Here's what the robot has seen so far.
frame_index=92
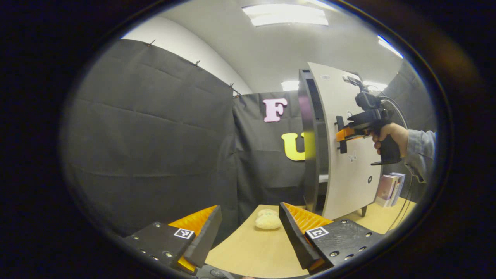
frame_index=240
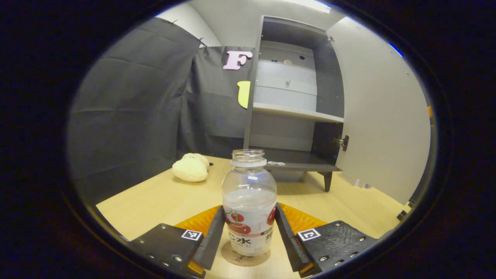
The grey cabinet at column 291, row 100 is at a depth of 0.143 m.
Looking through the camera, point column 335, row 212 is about 0.064 m away.
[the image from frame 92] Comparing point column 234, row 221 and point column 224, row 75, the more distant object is point column 224, row 75.
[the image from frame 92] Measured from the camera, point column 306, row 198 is 0.622 m away.
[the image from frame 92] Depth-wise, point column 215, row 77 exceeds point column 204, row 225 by 1.069 m.
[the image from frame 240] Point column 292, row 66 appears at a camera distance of 0.136 m.
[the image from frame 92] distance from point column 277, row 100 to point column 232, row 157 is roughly 0.960 m
